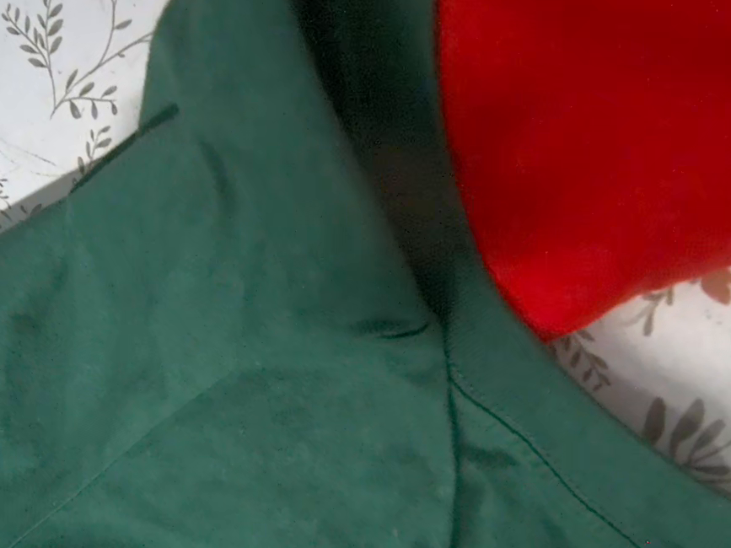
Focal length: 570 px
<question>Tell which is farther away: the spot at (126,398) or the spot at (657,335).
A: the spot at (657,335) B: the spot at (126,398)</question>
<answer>B: the spot at (126,398)</answer>
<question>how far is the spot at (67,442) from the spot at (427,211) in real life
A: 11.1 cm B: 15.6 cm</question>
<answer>B: 15.6 cm</answer>
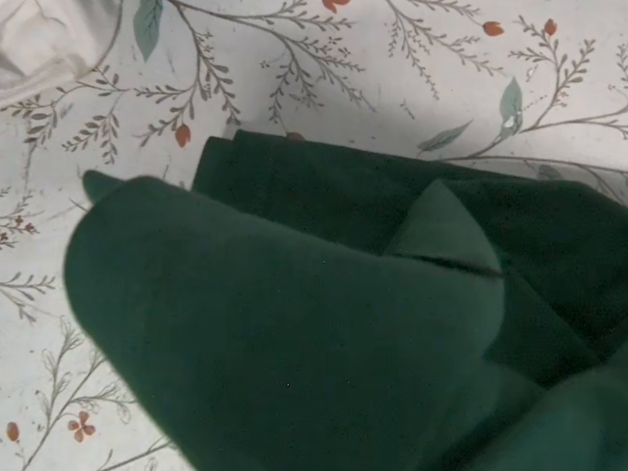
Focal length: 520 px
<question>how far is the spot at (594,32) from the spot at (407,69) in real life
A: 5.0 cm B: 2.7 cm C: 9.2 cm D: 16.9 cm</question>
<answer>C: 9.2 cm</answer>
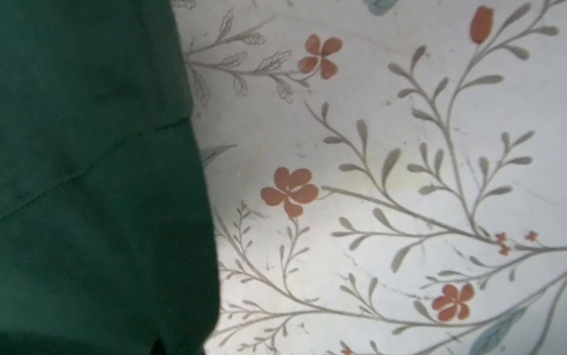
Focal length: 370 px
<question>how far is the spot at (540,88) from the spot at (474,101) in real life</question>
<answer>2.2 cm</answer>
